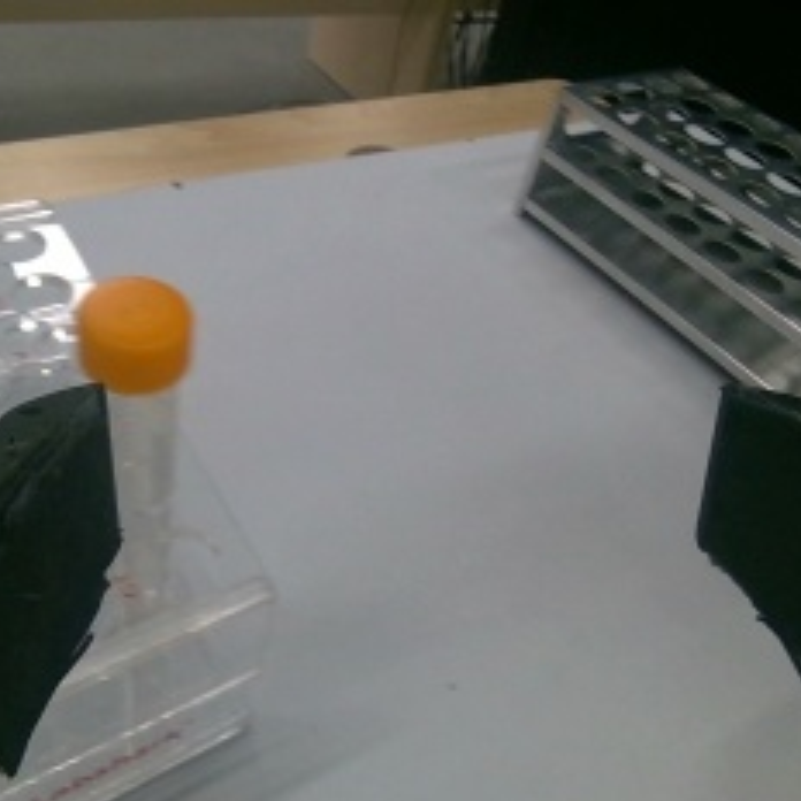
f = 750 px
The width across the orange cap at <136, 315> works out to 0.8 inches.
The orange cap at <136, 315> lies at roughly 5.2 inches from the camera.
